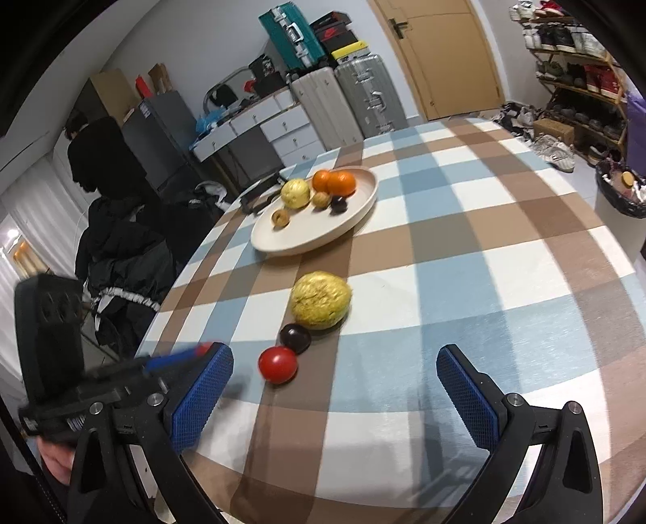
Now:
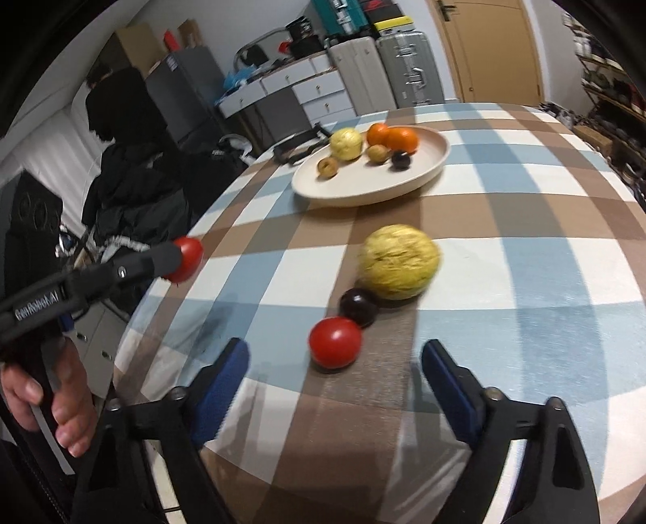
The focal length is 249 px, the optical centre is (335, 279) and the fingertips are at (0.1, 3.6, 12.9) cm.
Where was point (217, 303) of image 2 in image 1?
[200, 343]
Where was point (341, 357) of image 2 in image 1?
[281, 375]
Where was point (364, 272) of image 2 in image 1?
[293, 312]
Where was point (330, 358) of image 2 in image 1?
[273, 376]
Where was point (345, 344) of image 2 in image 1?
[283, 365]
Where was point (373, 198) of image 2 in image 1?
[313, 245]
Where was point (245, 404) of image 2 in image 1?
[220, 415]
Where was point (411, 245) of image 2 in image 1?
[321, 288]
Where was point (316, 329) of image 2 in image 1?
[262, 356]
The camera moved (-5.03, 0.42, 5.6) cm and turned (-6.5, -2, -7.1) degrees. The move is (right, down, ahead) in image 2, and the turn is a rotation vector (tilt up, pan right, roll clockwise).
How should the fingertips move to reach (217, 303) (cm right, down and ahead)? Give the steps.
Same point in image 1: (200, 343)
Lens distortion: too large to triangulate
Depth by eye ≈ 24.9 cm
Right of the camera ≈ -12.8 cm
Down from the camera ≈ 2.6 cm
From the fingertips = (right, down, depth) − fingertips = (-12.8, 2.6, 24.9) − (0.1, 3.6, 12.9) = (-12.9, -1.0, 12.0) cm
Is that point where the fingertips would close? no
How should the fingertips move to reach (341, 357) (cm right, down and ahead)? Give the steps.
Same point in image 1: (281, 375)
Lens distortion: too large to triangulate
Depth by eye ≈ 14.3 cm
Right of the camera ≈ 0.4 cm
Down from the camera ≈ 4.7 cm
From the fingertips = (right, down, depth) − fingertips = (0.4, 4.7, 14.3) − (0.1, 3.6, 12.9) = (0.3, 1.1, 1.4) cm
Is that point where the fingertips would close? maybe
